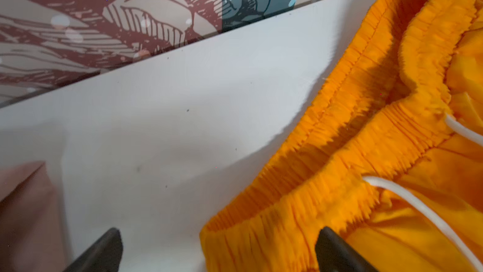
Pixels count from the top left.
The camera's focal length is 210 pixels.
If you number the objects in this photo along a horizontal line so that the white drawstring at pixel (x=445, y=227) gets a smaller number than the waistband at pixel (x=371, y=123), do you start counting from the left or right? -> Right
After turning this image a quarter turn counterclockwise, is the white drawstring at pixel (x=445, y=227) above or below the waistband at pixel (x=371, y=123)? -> Above
